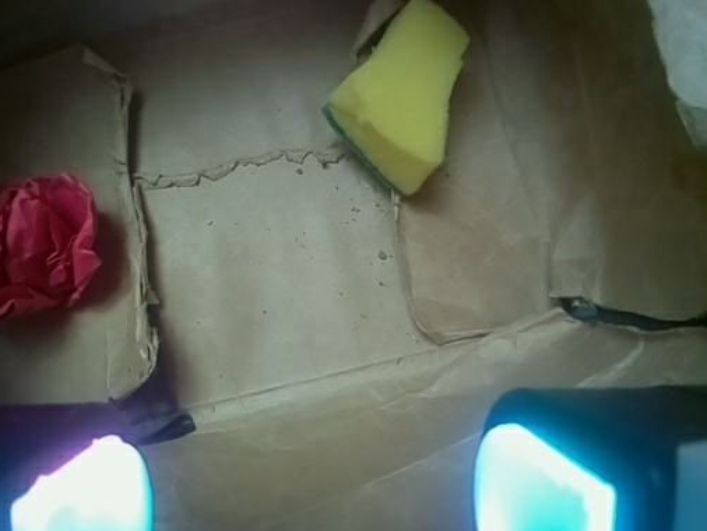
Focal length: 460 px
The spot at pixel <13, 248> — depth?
0.140 m
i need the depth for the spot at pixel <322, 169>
0.195 m
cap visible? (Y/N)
N
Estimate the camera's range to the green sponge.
0.164 m
